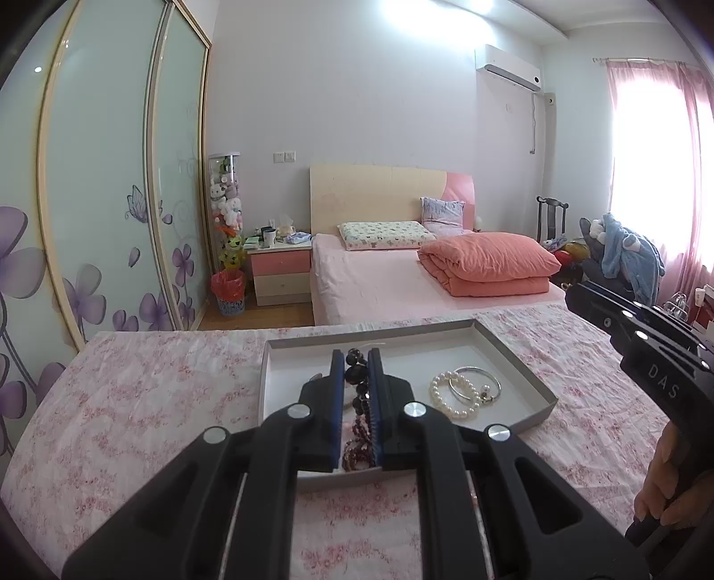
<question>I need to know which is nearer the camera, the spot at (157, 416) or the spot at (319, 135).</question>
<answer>The spot at (157, 416).</answer>
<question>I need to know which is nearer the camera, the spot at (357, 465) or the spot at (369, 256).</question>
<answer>The spot at (357, 465).</answer>
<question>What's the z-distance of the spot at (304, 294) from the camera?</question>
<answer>2.07 metres.</answer>
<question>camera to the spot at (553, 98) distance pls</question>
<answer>1.94 metres.</answer>
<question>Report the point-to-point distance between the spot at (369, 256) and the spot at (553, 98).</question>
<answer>2.99 metres.</answer>
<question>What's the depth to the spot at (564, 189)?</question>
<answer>2.21 metres.</answer>
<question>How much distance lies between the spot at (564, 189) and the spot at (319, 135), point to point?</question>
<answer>2.59 metres.</answer>
